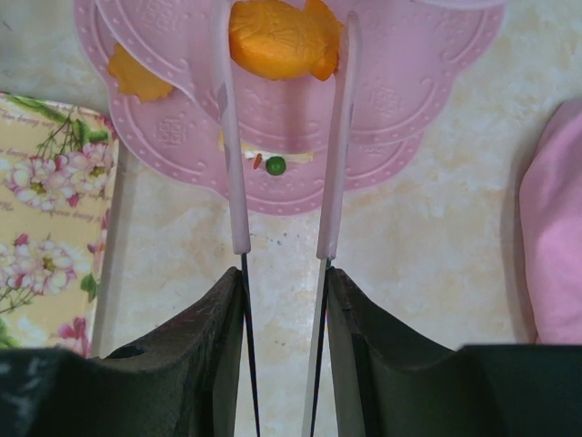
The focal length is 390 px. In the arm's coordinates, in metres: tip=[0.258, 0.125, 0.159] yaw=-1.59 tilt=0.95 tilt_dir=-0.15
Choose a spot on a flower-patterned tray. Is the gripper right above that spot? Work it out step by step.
Flower-patterned tray: at (17, 154)
Where the gripper would land: (258, 262)
Error right in the picture ≈ -0.158 m
Error up in the picture ≈ 0.070 m
Picture right, in the arm's axes = (cos(yaw), sin(yaw)) = (cos(-1.59), sin(-1.59)) = (-0.019, -1.000)
Picture up, in the arm's axes = (-sin(yaw), cos(yaw)) = (1.000, -0.019)
Move = error right * picture right + error up * picture up = -0.158 * (-0.019, -1.000) + 0.070 * (1.000, -0.019) = (0.073, 0.157) m
New position = tip + move = (0.258, 0.125) + (0.073, 0.157) = (0.331, 0.282) m
Distance to move = sqrt(0.073^2 + 0.157^2) = 0.173 m
Lined up (within 0.02 m)? 0.173 >= 0.02, so no
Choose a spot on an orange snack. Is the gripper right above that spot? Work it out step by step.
Orange snack: at (285, 38)
Where the gripper would land: (258, 262)
Error right in the picture ≈ -0.005 m (measured parallel to the ground, though from here the point appears right of the landing spot)
Error up in the picture ≈ 0.084 m
Picture right, in the arm's axes = (cos(yaw), sin(yaw)) = (cos(-1.59), sin(-1.59)) = (-0.019, -1.000)
Picture up, in the arm's axes = (-sin(yaw), cos(yaw)) = (1.000, -0.019)
Move = error right * picture right + error up * picture up = -0.005 * (-0.019, -1.000) + 0.084 * (1.000, -0.019) = (0.084, 0.003) m
New position = tip + move = (0.258, 0.125) + (0.084, 0.003) = (0.342, 0.128) m
Distance to move = sqrt(0.084^2 + 0.003^2) = 0.084 m
Lined up (within 0.02 m)? 0.084 >= 0.02, so no
